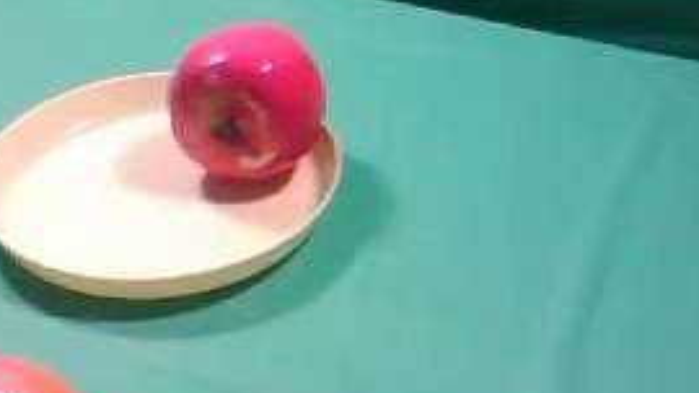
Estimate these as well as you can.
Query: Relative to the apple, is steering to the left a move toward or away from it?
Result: toward
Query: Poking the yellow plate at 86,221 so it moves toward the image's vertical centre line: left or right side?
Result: left
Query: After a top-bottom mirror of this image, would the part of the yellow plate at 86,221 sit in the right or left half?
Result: left
